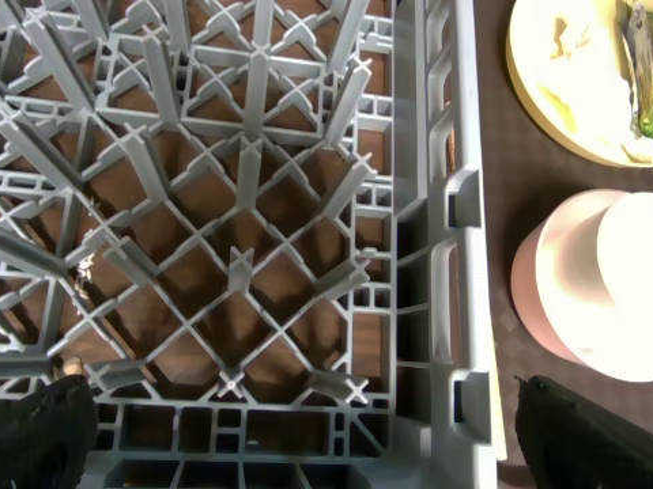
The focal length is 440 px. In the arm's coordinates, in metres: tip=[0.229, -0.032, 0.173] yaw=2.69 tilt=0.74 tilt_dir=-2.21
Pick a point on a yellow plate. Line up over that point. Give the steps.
Yellow plate: at (542, 106)
Spot straight below the gripper: (251, 377)
Gap right in the picture ~ 0.206 m
Gap up in the picture ~ 0.192 m
Picture right, in the arm's axes = (cos(yaw), sin(yaw)) = (cos(2.69), sin(2.69)) = (-0.900, 0.436)
Picture up, in the arm's axes = (-sin(yaw), cos(yaw)) = (-0.436, -0.900)
Move = gap right * picture right + gap up * picture up = 0.206 * (-0.900, 0.436) + 0.192 * (-0.436, -0.900) = (-0.269, -0.083) m
Target = tip + move = (0.229, -0.032) + (-0.269, -0.083) = (-0.040, -0.115) m
Length of the move = sqrt((-0.269)**2 + (-0.083)**2) = 0.282 m
Already lined up (within 0.02 m)? 0.282 >= 0.02, so no
